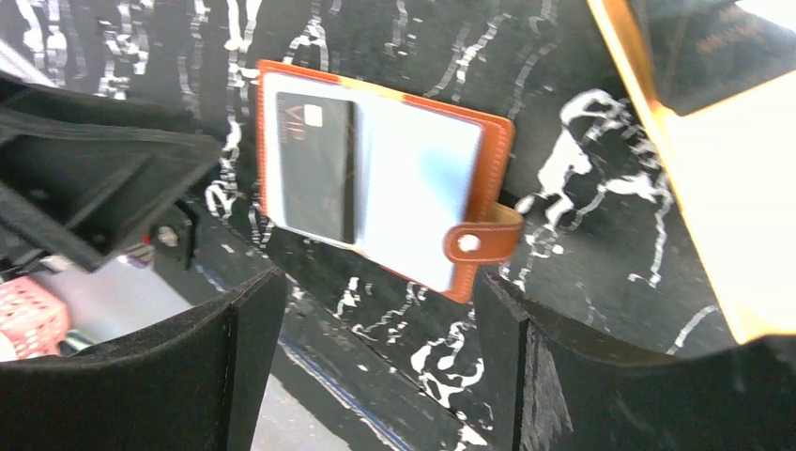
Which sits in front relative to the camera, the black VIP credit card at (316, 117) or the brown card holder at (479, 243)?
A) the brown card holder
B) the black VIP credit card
A
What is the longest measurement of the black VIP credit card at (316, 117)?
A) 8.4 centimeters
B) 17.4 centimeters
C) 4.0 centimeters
A
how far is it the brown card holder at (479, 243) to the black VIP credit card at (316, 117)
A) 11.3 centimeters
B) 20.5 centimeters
A
